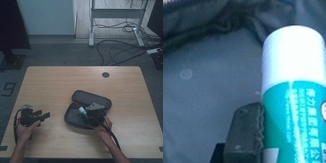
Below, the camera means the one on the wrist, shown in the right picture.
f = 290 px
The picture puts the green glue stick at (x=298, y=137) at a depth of 8 cm.
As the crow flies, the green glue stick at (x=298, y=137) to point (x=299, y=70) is 2 cm.
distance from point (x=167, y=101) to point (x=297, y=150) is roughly 10 cm
